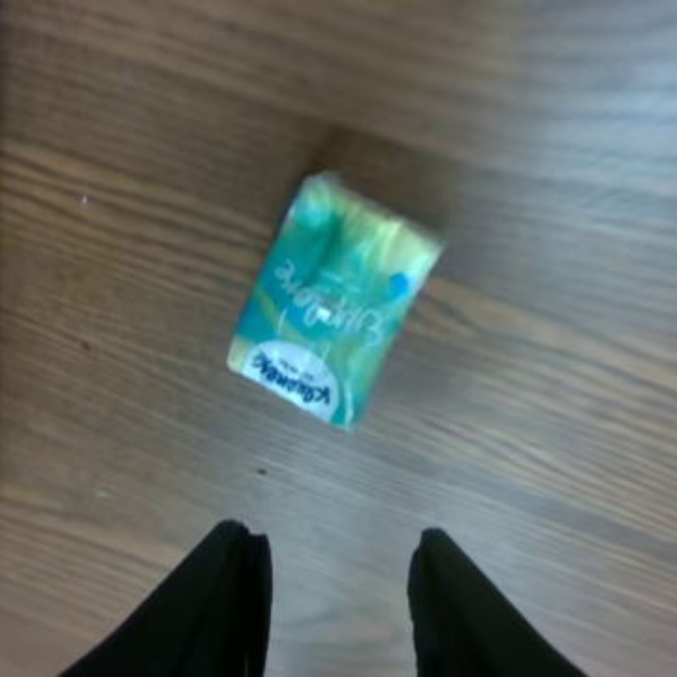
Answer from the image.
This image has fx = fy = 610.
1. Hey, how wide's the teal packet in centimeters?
4.8
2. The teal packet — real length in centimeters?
7.3
